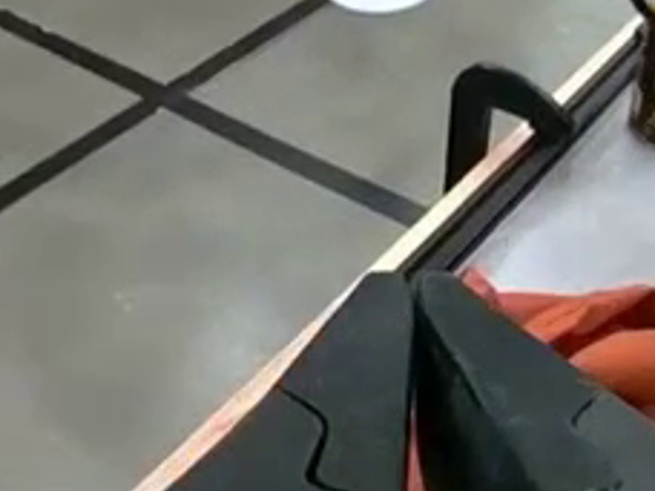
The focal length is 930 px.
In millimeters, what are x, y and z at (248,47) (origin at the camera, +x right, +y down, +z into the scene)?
(-212, -534, 2465)

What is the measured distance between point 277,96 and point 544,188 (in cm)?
171.9

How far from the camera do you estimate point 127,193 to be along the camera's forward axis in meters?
2.039

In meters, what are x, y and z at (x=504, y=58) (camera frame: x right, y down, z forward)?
(0.453, -0.480, 2.353)

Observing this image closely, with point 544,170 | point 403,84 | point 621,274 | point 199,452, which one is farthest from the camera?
point 403,84

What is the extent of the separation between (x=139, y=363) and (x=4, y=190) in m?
0.638

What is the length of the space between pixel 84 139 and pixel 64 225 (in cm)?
31.4

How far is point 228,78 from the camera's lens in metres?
2.362

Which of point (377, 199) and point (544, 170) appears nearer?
point (544, 170)

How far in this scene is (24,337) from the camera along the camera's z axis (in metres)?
1.740

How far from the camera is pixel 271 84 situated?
2.327 metres

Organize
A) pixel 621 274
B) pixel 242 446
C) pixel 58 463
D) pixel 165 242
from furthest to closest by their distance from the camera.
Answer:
pixel 165 242
pixel 58 463
pixel 621 274
pixel 242 446

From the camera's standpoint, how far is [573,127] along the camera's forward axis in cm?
64.8

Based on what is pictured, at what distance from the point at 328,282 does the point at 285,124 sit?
0.542m

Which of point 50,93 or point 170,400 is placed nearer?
point 170,400

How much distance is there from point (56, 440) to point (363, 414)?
158.2 centimetres

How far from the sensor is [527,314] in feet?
1.650

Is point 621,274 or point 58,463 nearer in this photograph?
point 621,274

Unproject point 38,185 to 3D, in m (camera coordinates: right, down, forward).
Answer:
(-0.644, -0.137, 2.075)

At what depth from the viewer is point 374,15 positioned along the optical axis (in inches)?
100.77

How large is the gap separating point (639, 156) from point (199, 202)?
143.7 centimetres

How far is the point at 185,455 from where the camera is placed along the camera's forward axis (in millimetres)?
482

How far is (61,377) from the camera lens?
1.657 metres
